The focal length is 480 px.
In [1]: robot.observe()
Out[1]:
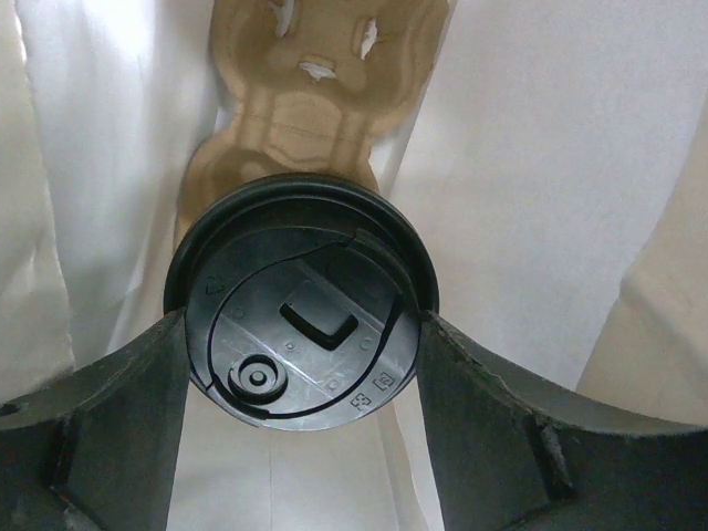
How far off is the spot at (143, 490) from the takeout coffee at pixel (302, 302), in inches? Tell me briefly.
It's about 2.5 in.
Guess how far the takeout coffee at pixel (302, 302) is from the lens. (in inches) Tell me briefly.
Close to 5.4 in.
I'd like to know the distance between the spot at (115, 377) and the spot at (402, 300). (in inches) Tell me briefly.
About 3.2 in apart.
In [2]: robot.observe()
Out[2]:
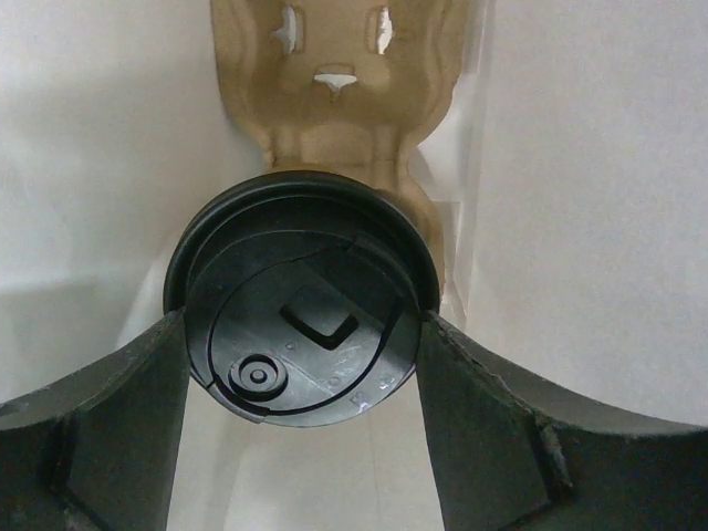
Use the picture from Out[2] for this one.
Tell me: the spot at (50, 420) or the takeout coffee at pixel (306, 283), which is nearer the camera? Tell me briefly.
The spot at (50, 420) sits closer.
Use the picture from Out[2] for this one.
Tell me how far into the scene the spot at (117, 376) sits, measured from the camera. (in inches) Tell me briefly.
It's 3.4 in away.
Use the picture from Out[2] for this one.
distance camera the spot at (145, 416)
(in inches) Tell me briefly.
3.7 in from the camera.
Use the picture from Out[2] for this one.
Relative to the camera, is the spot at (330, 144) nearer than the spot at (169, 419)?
No
